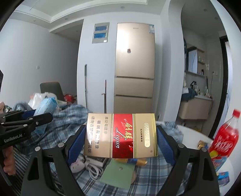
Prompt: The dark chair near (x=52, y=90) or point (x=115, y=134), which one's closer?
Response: point (x=115, y=134)

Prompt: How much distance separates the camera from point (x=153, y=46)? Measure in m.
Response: 1.013

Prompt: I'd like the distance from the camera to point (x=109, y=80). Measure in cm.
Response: 171.3

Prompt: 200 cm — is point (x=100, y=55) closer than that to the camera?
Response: yes

